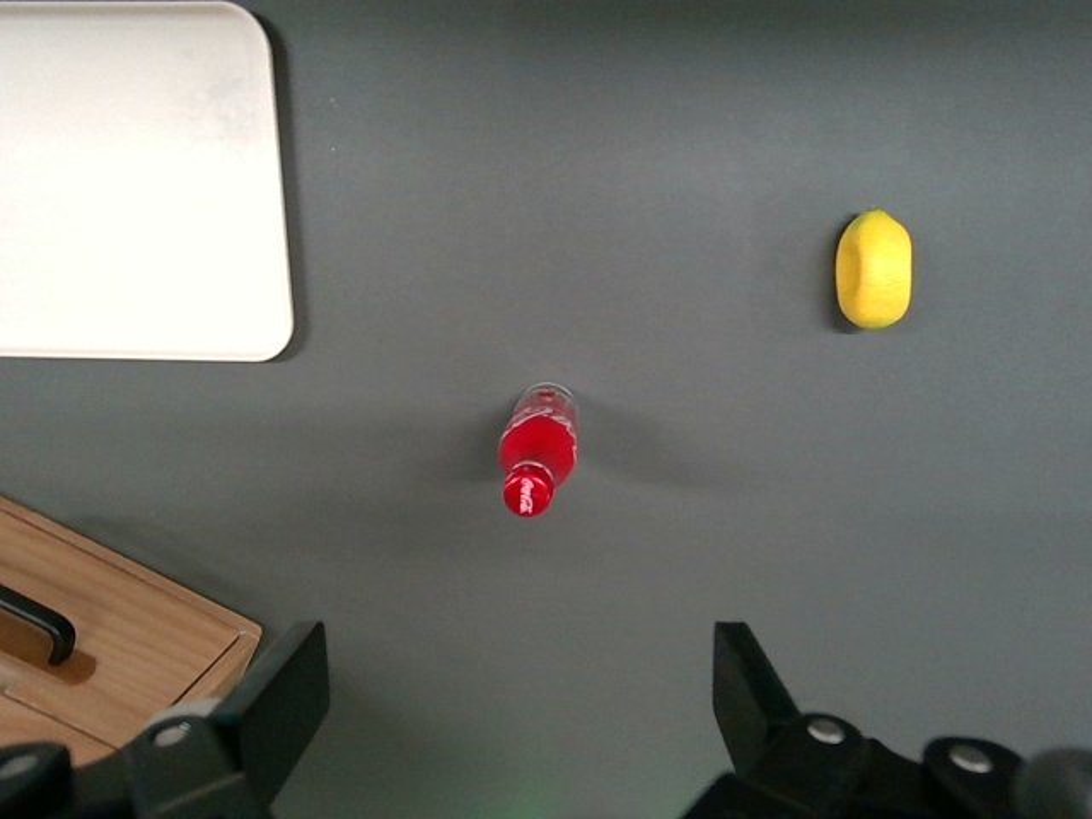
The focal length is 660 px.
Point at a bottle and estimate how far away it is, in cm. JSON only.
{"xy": [540, 434], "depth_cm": 42.7}
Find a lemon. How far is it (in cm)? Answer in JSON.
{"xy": [874, 277], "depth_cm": 46.9}
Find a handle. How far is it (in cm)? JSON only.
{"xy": [40, 615], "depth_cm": 47.7}
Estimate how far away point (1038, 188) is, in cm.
49.6
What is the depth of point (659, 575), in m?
0.59
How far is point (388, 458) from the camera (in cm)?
57.4
